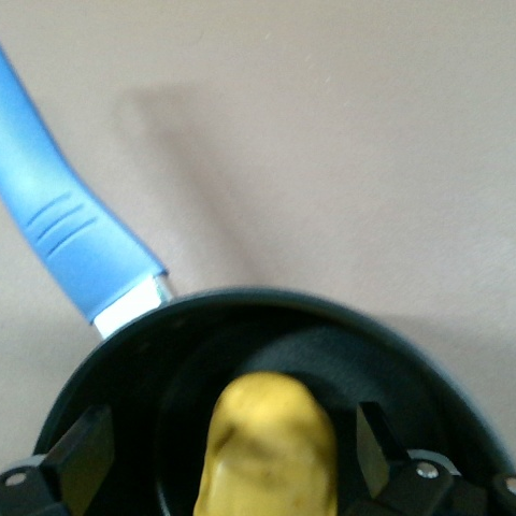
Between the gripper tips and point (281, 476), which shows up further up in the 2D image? the gripper tips
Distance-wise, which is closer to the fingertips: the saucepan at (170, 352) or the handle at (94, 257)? the saucepan
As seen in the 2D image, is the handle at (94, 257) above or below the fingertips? above
